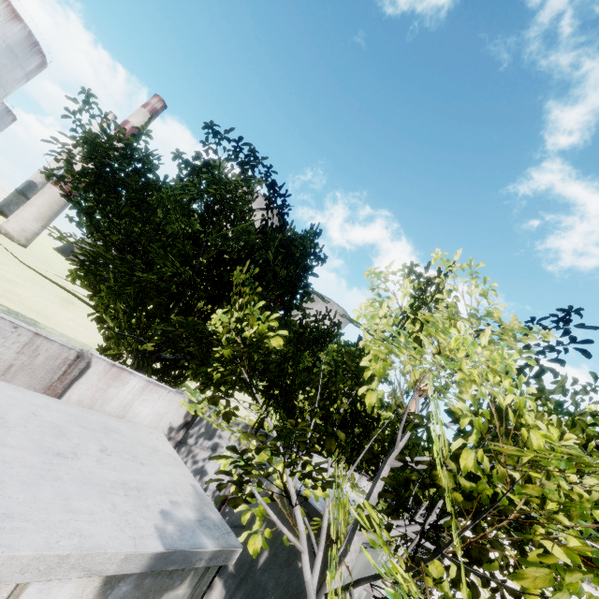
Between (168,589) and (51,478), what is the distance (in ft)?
4.81

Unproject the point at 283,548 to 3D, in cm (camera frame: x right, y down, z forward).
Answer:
(-33, 510, 612)

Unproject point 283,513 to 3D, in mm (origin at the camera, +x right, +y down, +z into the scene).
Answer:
(-356, 4644, 6504)

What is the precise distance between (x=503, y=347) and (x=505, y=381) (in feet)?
0.95

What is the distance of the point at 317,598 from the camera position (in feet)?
13.3

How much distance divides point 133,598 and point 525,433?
3512 millimetres

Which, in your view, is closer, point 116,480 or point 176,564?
point 176,564

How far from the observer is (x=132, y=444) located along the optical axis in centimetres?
375

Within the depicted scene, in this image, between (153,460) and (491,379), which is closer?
(491,379)

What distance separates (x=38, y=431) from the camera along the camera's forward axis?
9.25 feet

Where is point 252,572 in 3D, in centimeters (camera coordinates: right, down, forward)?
(-97, 560, 615)

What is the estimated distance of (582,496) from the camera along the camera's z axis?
2.25m

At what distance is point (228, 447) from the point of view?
11.4 feet

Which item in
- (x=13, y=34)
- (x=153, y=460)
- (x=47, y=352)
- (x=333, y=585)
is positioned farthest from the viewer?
(x=13, y=34)

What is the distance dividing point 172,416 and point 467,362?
6118 millimetres

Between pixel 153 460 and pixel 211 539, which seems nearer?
pixel 211 539

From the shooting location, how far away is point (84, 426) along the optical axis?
3.42 meters

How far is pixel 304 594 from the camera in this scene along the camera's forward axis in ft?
18.2

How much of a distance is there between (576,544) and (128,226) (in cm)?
914

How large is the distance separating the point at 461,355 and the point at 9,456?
3.62 meters

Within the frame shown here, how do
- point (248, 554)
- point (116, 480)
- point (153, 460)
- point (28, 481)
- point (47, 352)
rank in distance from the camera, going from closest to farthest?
point (28, 481), point (116, 480), point (153, 460), point (47, 352), point (248, 554)

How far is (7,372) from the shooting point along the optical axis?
14.3 feet

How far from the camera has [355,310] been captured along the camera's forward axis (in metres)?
4.52
